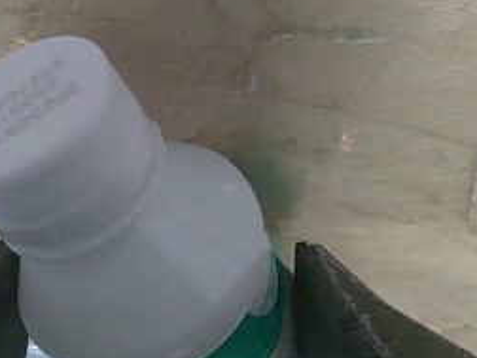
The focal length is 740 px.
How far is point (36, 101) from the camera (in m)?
0.106
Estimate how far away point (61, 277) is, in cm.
11.5
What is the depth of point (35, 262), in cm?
11.7
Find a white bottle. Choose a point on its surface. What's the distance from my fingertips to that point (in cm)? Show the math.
Where the fingertips would meet: pixel (162, 249), depth: about 14.8 cm
White bottle: pixel (125, 235), depth: about 11.3 cm
Ahead = object depth - fingertip depth = 11.3 - 14.8 = -3.5 cm
Right of the fingertips: about -0.4 cm
Down from the fingertips: about -0.8 cm
Distance = sqrt(ahead^2 + right^2 + down^2) = sqrt((-3.5)^2 + (-0.4)^2 + (-0.8)^2) = 3.6 cm
